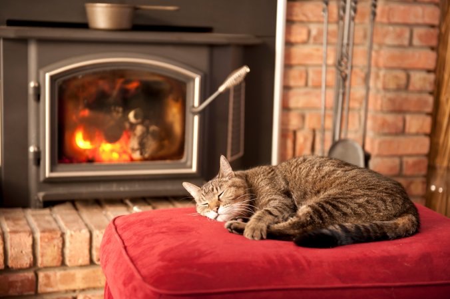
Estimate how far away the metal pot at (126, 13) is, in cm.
236.3
